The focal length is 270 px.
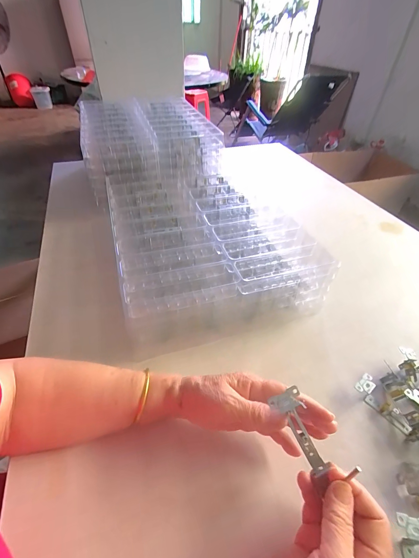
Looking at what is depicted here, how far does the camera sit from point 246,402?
28.9cm

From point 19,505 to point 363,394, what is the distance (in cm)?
43.8

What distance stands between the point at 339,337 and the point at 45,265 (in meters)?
0.592

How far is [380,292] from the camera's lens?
0.533 m

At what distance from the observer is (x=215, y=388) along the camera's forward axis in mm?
306

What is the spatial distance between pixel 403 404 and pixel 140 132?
79.4 cm

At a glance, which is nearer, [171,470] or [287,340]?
[171,470]

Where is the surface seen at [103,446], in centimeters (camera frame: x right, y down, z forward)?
(-12.7, 20.1, 32.9)

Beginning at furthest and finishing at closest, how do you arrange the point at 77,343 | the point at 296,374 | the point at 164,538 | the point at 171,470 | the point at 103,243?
the point at 103,243 → the point at 77,343 → the point at 296,374 → the point at 171,470 → the point at 164,538

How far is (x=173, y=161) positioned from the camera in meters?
0.700

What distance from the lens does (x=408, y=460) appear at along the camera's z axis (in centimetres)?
33.5

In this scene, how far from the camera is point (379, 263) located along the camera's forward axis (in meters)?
0.593

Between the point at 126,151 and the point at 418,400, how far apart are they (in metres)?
0.717

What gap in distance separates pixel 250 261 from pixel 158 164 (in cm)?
38.8

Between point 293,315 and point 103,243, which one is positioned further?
point 103,243

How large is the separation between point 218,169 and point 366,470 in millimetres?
693

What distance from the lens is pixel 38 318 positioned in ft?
1.574

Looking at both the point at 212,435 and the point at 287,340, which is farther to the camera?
the point at 287,340

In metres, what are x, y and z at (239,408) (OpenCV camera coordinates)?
(0.031, 0.134, 0.285)

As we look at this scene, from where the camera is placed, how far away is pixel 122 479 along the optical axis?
310 millimetres

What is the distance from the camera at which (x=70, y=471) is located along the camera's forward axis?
31.4cm

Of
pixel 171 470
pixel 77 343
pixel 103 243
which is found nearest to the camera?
pixel 171 470

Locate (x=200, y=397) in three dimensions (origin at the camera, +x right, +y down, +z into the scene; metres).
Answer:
(-0.009, 0.131, 0.304)
